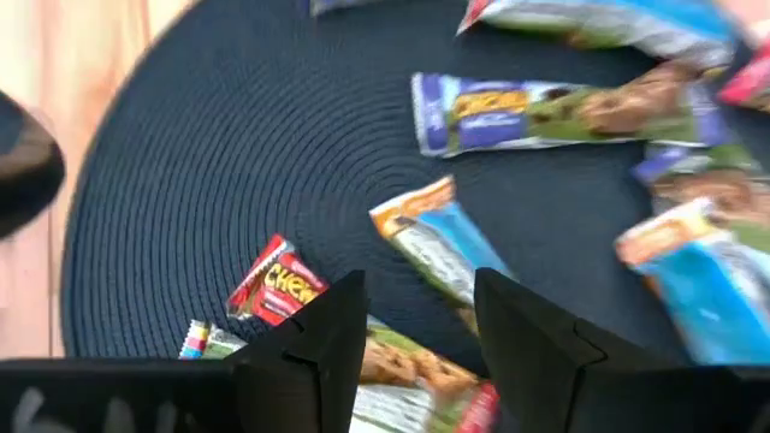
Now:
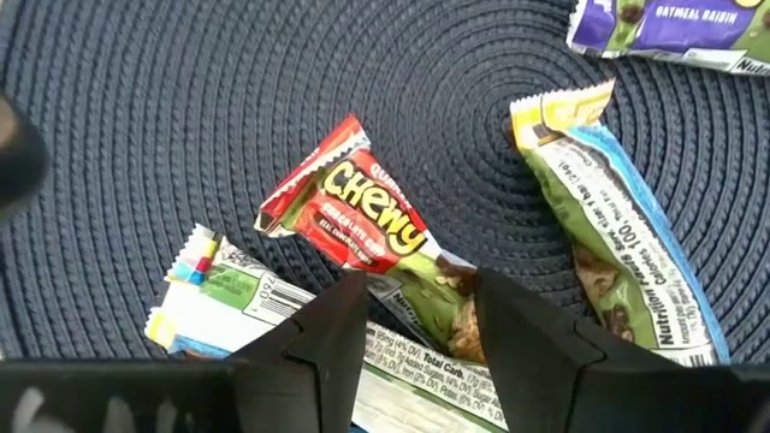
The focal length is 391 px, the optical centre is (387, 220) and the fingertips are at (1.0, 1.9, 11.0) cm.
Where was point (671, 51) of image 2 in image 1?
[489, 145]
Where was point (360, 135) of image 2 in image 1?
[285, 248]
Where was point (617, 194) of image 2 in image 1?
[450, 255]
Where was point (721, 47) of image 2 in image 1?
[516, 138]
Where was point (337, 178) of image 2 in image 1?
[271, 275]
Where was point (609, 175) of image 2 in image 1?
[443, 244]
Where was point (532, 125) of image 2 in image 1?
[394, 218]
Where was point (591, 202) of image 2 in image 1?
[433, 264]
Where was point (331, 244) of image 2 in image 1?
[274, 317]
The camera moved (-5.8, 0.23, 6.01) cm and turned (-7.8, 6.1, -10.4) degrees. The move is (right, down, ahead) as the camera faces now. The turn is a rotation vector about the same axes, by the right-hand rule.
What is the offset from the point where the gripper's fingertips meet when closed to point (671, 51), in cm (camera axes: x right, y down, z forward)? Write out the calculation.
In image 1: (489, 145)
Lens distortion: small
With the camera's turn undone = (489, 145) rotated by (7.8, -6.1, 10.4) degrees = (465, 107)
Parallax in x = 465 − 671 = -206 px
Pixels from centre = 465 − 387 = 78 px
Depth = (focal length × move right − pixels from centre × move ahead) / parallax = (391 × (-5.8) − 78 × 6.01) / (-206) = (-2267.8 − 468.78) / (-206) = -2736.58 / (-206) = 13.3 cm
Right of the camera = (x − centre x) × depth / focal length = (671 − 387) × 13.3 / 391 = 9.7 cm
Down from the camera = (y − centre y) × depth / focal length = (51 − 220) × 13.3 / 391 = -5.7 cm
Offset = (right, down, depth) − fingertips = (9.7, -5.7, 13.3) − (1.0, 1.9, 11.0) = (8.7, -7.6, 2.3) cm
If I closed now, would that point be between the fingertips? no
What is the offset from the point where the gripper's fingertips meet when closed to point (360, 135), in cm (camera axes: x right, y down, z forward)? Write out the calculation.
In image 1: (285, 248)
Lens distortion: small
With the camera's turn undone = (285, 248) rotated by (7.8, -6.1, 10.4) degrees = (240, 171)
Parallax in x = 240 − 360 = -120 px
Pixels from centre = 240 − 387 = -147 px
Depth = (focal length × move right − pixels from centre × move ahead) / parallax = (391 × (-5.8) − (-147) × 6.01) / (-120) = (-2267.8 − (-883.47)) / (-120) = -1384.33 / (-120) = 11.5 cm
Right of the camera = (x − centre x) × depth / focal length = (360 − 387) × 11.5 / 391 = -0.8 cm
Down from the camera = (y − centre y) × depth / focal length = (135 − 220) × 11.5 / 391 = -2.5 cm
Offset = (right, down, depth) − fingertips = (-0.8, -2.5, 11.5) − (1.0, 1.9, 11.0) = (-1.8, -4.4, 0.5) cm
If I closed now, would that point be between the fingertips? no
